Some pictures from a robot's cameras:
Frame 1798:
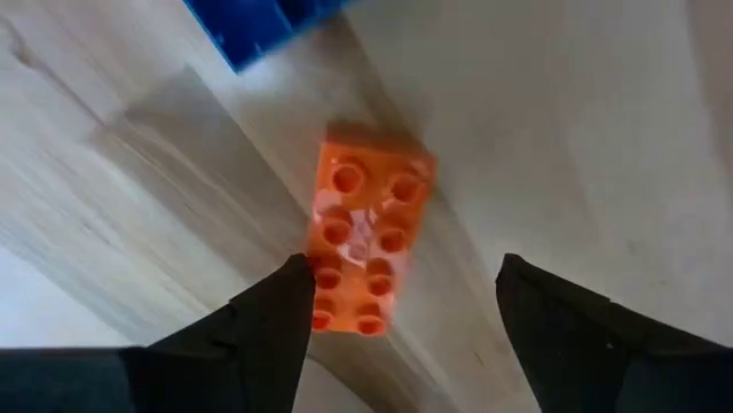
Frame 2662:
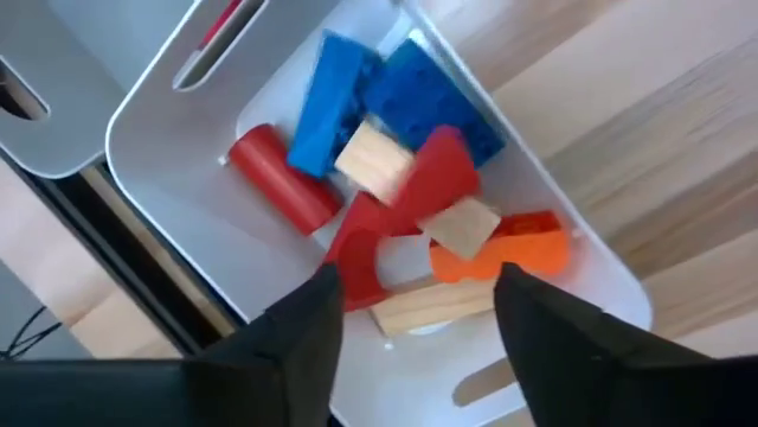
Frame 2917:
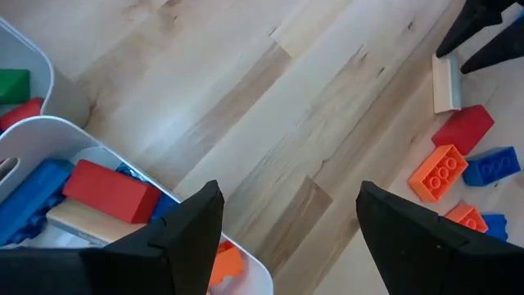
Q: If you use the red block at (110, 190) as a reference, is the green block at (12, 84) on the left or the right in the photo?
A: left
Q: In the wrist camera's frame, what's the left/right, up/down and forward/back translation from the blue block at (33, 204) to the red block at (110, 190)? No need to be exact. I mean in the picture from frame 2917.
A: right by 5 centimeters, then up by 1 centimeter, then forward by 0 centimeters
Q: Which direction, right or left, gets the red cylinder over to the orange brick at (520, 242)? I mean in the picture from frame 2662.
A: right
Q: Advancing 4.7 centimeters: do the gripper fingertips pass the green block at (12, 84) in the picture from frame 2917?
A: no
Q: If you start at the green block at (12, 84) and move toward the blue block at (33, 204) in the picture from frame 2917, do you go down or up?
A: down
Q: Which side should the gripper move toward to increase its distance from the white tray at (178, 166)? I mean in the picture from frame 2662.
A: right
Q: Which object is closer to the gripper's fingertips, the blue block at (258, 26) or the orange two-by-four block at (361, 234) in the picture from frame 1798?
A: the orange two-by-four block
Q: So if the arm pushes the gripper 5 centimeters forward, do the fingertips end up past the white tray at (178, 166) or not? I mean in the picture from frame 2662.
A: no
